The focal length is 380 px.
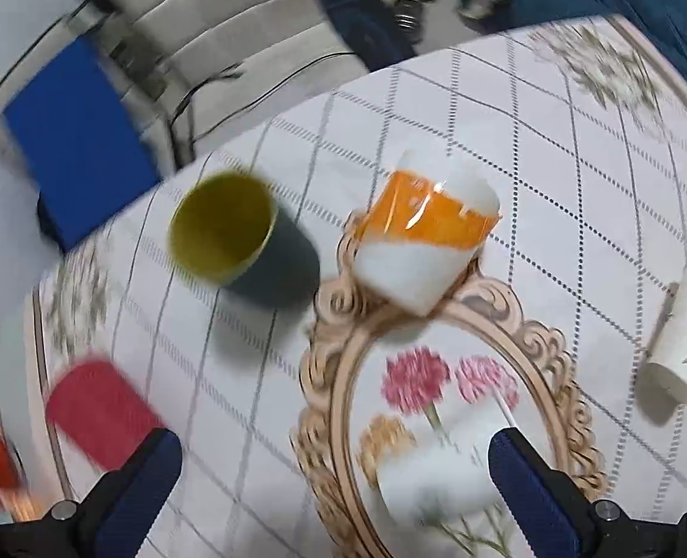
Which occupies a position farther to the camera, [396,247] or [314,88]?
[314,88]

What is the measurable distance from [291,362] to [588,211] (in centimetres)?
29.0

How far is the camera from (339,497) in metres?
0.260

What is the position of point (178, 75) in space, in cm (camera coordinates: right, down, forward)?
(-44.6, -57.7, 86.0)

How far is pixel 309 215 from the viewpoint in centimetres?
33.1

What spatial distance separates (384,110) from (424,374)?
251 millimetres

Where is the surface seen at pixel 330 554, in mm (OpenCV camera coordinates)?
(-10, 223, 247)

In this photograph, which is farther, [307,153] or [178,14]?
[178,14]

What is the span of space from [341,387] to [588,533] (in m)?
0.237

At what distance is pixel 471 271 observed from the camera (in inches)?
11.27

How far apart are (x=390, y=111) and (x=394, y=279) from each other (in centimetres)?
19.5

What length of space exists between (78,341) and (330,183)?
34.3cm

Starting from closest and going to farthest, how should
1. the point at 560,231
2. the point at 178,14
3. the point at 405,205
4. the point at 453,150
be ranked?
1. the point at 405,205
2. the point at 560,231
3. the point at 453,150
4. the point at 178,14

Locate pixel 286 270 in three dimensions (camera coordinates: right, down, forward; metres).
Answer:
(-0.042, -0.007, 0.278)

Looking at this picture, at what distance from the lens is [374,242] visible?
246 millimetres

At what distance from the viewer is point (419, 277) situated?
242 millimetres

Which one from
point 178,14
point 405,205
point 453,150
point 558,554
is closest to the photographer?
point 558,554

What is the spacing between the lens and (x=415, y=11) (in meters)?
1.280

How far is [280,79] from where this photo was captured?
81.6 centimetres

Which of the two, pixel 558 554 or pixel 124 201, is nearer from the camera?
pixel 558 554

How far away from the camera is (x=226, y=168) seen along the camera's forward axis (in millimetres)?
369

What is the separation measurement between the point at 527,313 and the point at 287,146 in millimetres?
268

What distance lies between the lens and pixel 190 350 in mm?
323
